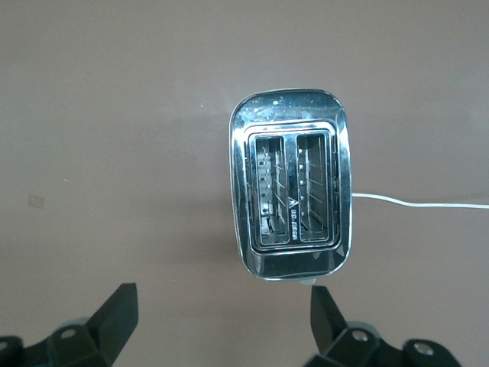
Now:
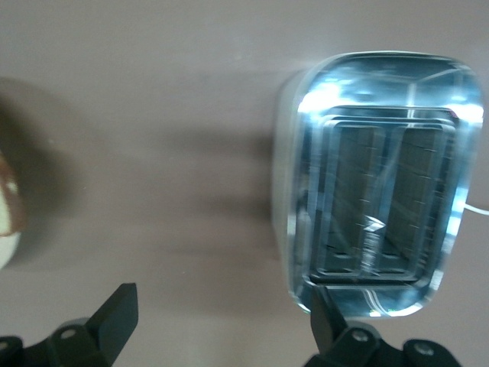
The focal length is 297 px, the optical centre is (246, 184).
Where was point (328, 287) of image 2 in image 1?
[269, 254]
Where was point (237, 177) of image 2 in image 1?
[209, 194]
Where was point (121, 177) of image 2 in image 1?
[119, 203]
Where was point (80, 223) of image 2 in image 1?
[88, 244]
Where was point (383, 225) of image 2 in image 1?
[297, 202]
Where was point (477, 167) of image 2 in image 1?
[397, 169]
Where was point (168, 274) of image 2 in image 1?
[161, 282]
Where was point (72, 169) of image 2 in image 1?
[82, 200]
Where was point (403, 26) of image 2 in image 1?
[317, 73]
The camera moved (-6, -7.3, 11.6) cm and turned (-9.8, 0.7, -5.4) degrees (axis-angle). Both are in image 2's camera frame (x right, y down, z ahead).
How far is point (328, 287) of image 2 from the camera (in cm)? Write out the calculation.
Match in image 1: (269, 254)
Lens distortion: small
With the camera's turn undone = (269, 254) rotated by (9.8, -0.7, 5.4) degrees = (261, 204)
Parallax in y = 204 - 287 = -83 px
Pixels from centre = 204 - 184 = 20 px
Depth = (focal length * move down - pixels from centre * move ahead) / parallax = (297 * (-7.3) - 20 * 11.6) / (-83) = (-2168.1 - 232) / (-83) = -2400.1 / (-83) = 28.9 cm
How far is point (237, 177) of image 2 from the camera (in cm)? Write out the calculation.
Match in image 1: (209, 194)
Lens distortion: small
With the camera's turn undone = (209, 194) rotated by (9.8, -0.7, 5.4) degrees = (207, 139)
Parallax in y = 139 - 177 = -38 px
Pixels from centre = 139 - 184 = -45 px
Depth = (focal length * move down - pixels from centre * move ahead) / parallax = (297 * (-7.3) - (-45) * 11.6) / (-38) = (-2168.1 - (-522)) / (-38) = -1646.1 / (-38) = 43.3 cm
